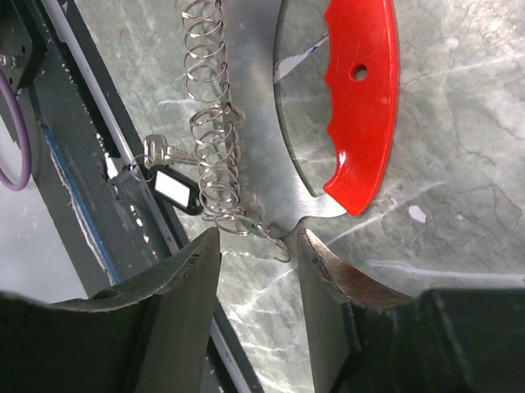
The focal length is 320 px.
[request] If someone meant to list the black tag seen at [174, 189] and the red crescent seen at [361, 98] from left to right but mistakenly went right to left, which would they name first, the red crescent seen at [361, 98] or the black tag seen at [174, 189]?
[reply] The red crescent
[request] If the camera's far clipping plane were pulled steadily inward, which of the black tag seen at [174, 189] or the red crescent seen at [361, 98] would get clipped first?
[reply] The black tag
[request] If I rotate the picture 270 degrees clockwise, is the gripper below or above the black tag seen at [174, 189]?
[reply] Above
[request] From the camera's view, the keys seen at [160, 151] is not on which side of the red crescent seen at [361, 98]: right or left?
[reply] Right
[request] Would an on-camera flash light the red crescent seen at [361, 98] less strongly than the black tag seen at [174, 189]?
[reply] No
